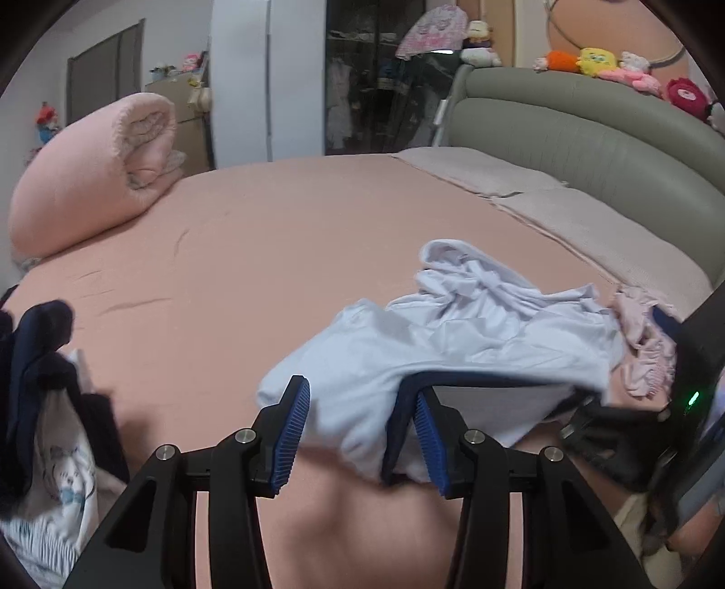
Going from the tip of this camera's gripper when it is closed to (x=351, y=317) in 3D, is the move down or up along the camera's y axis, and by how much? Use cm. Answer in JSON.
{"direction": "up", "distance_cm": 3.0}

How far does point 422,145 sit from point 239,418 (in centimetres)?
271.7

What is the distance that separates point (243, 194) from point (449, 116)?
51.69 inches

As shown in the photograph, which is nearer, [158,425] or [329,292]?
[158,425]

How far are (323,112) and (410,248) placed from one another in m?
1.953

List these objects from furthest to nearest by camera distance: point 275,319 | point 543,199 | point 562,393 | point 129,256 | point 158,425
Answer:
point 543,199, point 129,256, point 275,319, point 158,425, point 562,393

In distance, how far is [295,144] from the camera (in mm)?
1837

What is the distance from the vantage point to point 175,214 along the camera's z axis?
2.037 ft

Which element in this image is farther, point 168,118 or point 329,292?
point 168,118

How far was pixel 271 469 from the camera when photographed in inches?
2.50

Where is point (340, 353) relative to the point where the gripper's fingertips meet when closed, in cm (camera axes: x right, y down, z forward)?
(-1.1, -1.0, 2.7)

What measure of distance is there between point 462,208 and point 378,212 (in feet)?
0.748

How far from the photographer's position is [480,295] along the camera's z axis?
315mm

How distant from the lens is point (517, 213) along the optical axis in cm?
63.1

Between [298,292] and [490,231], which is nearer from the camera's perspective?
[298,292]

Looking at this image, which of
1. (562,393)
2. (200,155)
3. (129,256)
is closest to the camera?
(562,393)

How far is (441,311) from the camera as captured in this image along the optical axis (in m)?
0.294

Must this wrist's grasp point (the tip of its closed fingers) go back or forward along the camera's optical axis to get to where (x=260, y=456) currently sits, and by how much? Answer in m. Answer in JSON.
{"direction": "back", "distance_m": 0.063}

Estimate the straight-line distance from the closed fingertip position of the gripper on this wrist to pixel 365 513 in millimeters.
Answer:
100

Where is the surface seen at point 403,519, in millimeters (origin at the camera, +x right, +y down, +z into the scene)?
(29, 138, 146)

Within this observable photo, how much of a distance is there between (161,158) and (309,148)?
1.380 m

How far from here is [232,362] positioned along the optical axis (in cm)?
25.4

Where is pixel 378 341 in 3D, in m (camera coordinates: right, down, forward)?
(0.011, 0.018, 0.162)

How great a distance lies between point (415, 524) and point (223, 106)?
7.590 ft

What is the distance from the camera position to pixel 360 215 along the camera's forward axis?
1.838 feet

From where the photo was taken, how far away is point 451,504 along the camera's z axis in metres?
0.152

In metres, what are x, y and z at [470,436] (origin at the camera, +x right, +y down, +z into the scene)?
(0.032, 0.037, 0.071)
